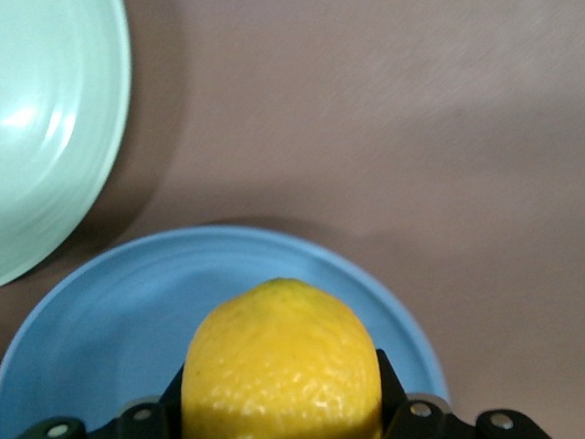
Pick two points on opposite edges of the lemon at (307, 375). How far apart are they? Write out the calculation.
Real span ≈ 5.6 cm
Endpoints: (182, 375), (380, 375)
Apparent span = 380 - 182 = 198 px
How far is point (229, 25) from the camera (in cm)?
17.7
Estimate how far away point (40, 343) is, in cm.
18.2
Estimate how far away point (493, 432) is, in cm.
10.1
